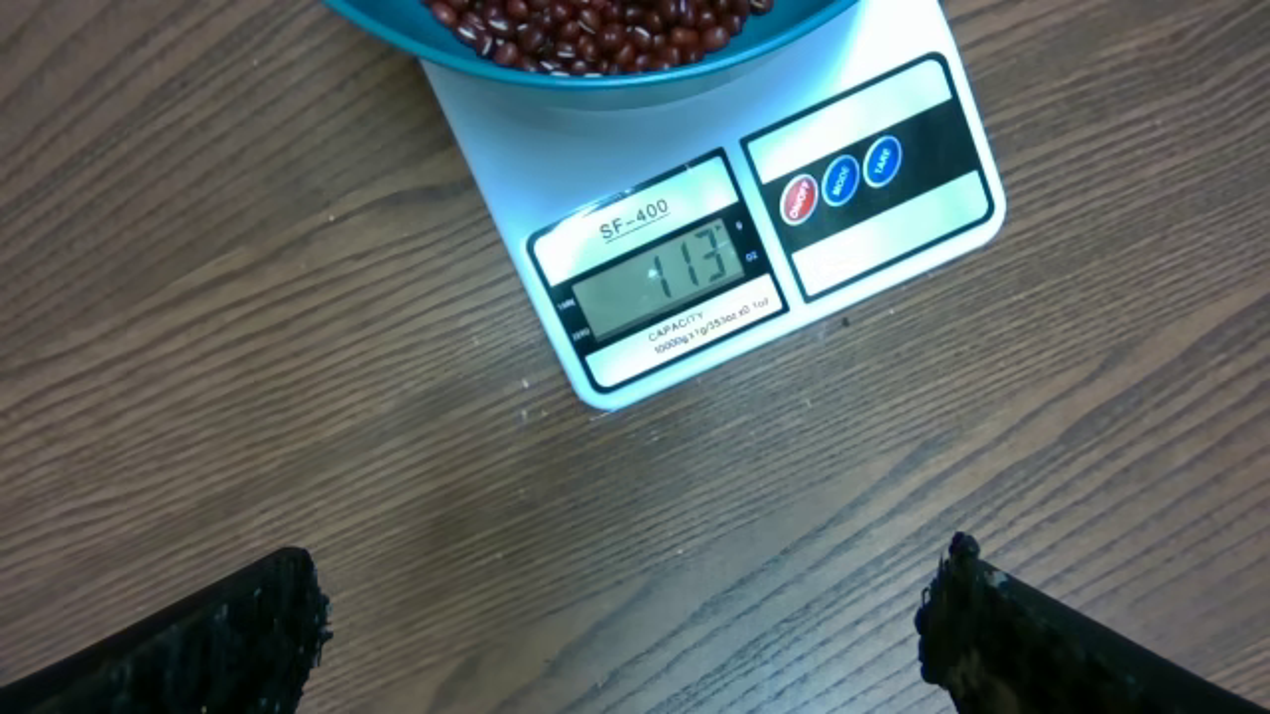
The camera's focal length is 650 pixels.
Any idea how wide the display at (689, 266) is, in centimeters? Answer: 2.0
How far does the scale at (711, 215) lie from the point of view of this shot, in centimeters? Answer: 20.3
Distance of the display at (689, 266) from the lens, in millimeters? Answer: 205
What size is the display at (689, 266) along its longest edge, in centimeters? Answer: 5.2
